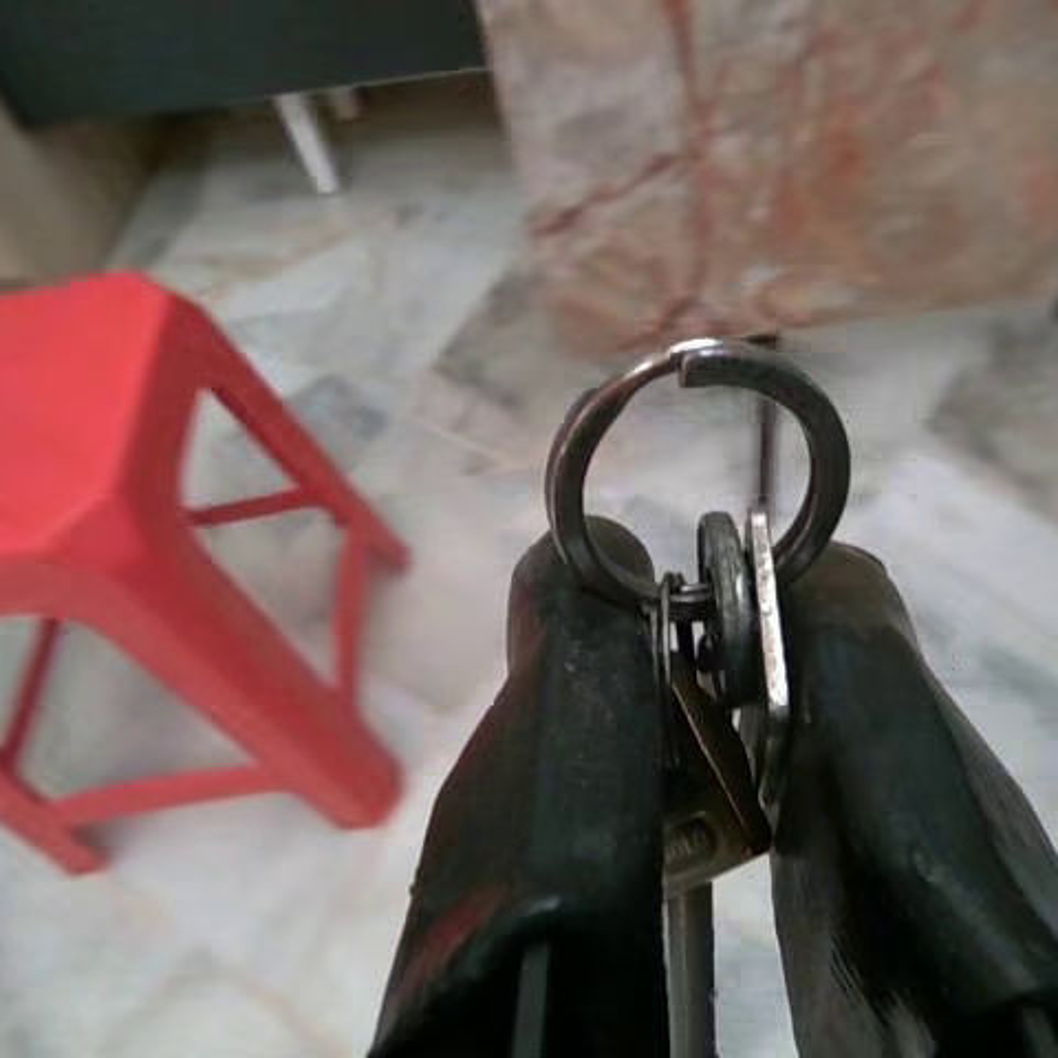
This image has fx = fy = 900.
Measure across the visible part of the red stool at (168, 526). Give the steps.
Real size ≈ 41.5 cm
Edge pixels: (168, 294), (168, 805)
Size in pixels = 805 − 294 = 511 px
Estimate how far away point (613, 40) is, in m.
0.62
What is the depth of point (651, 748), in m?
0.07
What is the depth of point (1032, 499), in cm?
95.8
